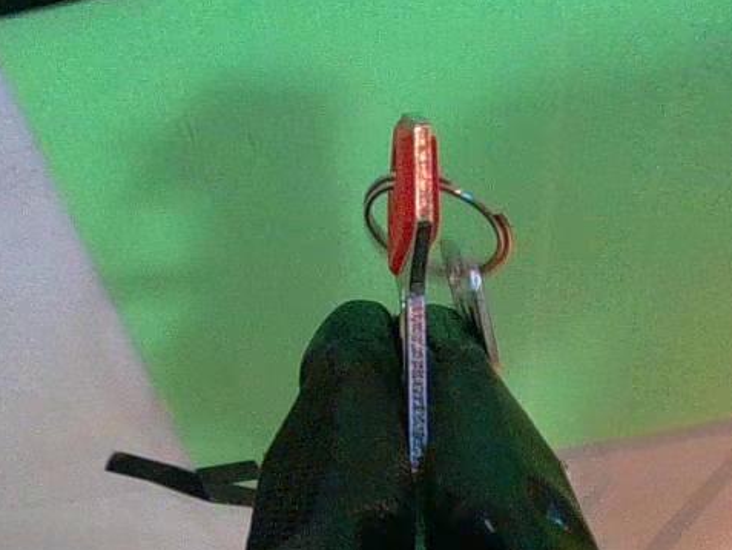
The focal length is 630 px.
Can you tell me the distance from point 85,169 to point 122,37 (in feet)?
0.146

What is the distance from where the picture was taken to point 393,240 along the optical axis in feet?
0.266

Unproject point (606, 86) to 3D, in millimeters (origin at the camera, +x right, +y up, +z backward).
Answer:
(76, 59, -200)

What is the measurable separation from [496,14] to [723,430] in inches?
10.28

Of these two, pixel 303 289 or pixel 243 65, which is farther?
pixel 303 289

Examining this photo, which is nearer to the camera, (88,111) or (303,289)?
(88,111)

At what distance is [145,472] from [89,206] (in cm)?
14.4

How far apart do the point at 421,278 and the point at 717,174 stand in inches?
7.62

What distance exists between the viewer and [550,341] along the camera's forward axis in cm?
26.7

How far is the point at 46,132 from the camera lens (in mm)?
184

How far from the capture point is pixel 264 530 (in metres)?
0.062

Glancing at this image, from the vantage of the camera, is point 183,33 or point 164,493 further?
point 164,493

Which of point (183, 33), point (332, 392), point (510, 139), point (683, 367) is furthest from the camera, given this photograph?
point (683, 367)

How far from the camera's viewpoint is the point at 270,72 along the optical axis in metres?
0.183

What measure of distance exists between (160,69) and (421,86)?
0.077m

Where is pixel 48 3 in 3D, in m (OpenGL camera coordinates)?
(-0.084, 0.072, -0.163)

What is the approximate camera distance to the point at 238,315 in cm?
23.6

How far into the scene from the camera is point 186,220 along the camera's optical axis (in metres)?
0.208

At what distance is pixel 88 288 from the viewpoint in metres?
0.220

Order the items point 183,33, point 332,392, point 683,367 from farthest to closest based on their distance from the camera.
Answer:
point 683,367 → point 183,33 → point 332,392

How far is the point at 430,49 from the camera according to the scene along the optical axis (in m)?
0.185

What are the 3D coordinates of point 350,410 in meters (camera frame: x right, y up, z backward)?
(-0.002, -0.015, -0.070)

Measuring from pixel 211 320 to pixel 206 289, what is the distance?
0.050 ft
